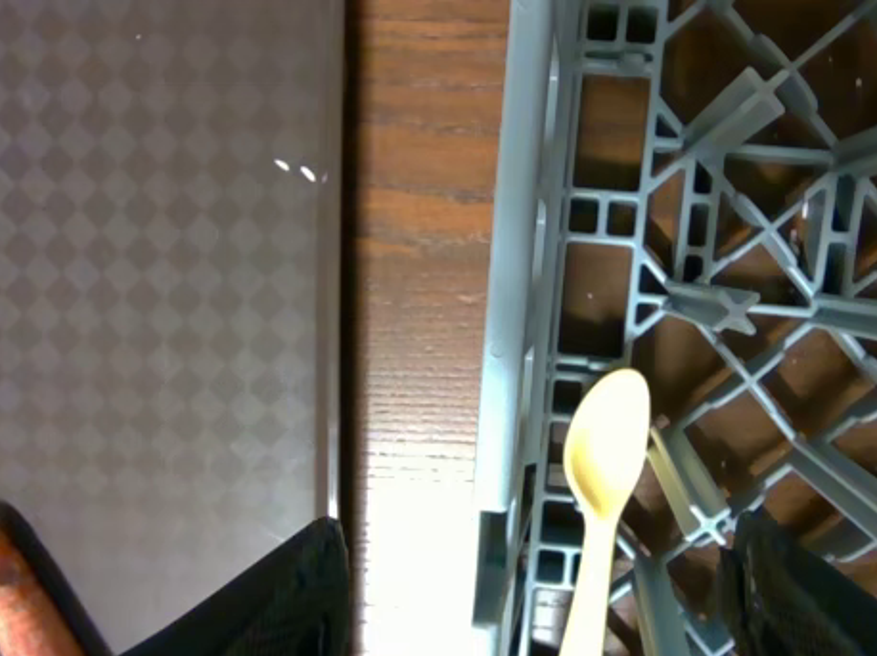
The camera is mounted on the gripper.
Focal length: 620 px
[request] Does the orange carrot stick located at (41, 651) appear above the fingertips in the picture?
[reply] no
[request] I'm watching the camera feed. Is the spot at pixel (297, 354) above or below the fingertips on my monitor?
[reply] above
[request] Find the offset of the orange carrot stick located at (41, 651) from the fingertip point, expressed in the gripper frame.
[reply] left 20.2 cm, then down 15.2 cm, then forward 10.5 cm
